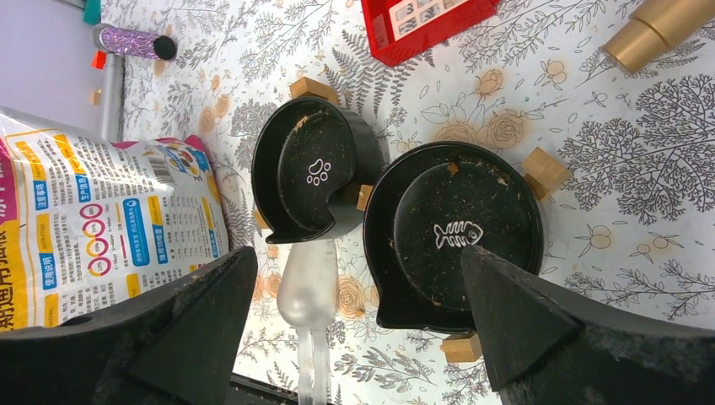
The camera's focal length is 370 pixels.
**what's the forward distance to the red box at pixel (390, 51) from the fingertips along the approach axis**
Along the tool axis, the red box at pixel (390, 51) sits beyond the tool tip by 0.214 metres.

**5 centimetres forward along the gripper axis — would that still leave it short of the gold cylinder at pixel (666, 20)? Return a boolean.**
true

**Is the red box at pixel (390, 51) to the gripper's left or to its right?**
To reach the red box at pixel (390, 51), the hand has to go right.

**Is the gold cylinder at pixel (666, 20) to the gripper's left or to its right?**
With the gripper as reference, the gold cylinder at pixel (666, 20) sits to the right.

